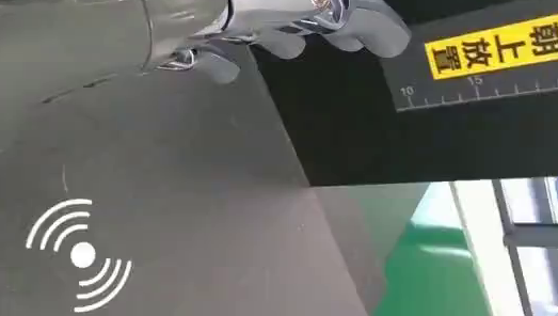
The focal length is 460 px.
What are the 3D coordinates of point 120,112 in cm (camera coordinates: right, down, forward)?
(-8.8, -2.5, 25.6)

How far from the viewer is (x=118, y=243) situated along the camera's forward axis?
0.249 m

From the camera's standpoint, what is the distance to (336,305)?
1.297ft

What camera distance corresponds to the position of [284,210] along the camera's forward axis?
353 mm

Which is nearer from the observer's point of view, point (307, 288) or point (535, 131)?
point (535, 131)

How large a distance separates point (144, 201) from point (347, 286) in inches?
8.71

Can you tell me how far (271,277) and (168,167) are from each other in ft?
0.390

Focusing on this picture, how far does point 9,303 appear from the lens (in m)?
0.207

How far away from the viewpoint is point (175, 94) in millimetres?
286

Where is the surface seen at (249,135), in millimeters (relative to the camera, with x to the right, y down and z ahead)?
(-21, -16, 330)

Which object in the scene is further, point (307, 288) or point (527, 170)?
point (307, 288)

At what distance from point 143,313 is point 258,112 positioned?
6.24 inches

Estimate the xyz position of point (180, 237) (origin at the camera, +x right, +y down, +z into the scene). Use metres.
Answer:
(-0.060, 0.048, 0.280)

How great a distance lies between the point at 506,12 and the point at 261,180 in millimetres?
191

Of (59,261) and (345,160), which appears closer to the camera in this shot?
(59,261)

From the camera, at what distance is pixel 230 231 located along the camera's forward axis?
1.018 feet

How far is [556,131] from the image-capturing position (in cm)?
24.4

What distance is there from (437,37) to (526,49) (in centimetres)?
4.6

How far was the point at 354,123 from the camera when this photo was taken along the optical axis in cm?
31.6

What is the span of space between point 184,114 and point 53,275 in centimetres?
11.8

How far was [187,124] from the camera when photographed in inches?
11.44
